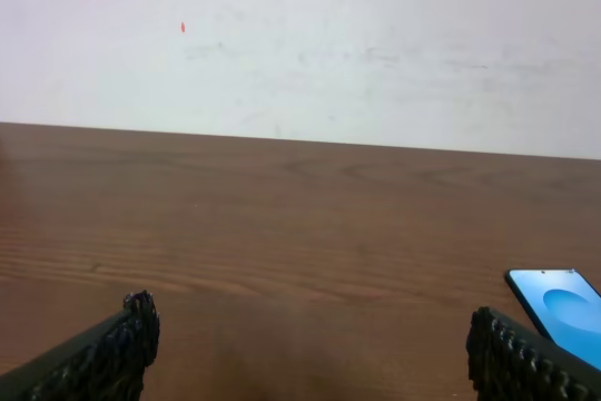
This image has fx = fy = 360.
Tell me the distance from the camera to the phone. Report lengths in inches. 12.1
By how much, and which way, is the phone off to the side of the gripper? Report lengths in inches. 8.9 to the right
